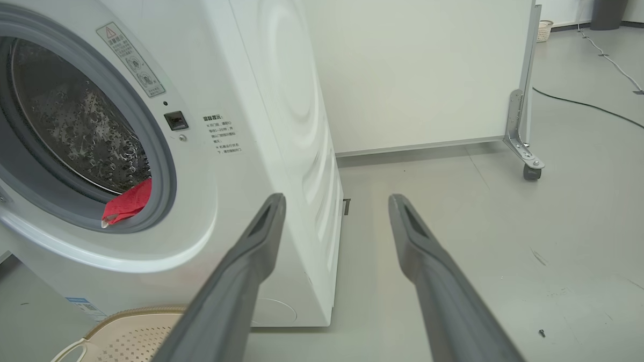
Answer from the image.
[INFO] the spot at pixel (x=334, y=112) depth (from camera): 93.4 centimeters
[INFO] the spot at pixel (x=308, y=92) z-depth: 55.8 centimeters
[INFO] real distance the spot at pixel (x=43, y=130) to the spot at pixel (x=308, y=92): 46.8 centimeters
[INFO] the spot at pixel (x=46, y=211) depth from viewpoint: 42.3 centimeters
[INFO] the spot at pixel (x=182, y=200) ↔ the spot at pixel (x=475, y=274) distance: 61.1 centimeters
